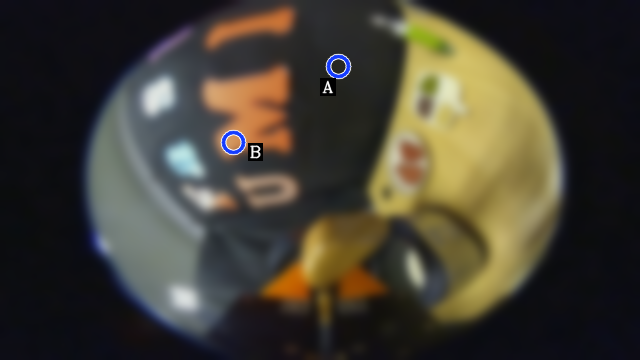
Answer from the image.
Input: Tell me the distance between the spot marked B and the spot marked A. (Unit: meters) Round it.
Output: 0.50 m
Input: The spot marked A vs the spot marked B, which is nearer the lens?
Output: the spot marked A
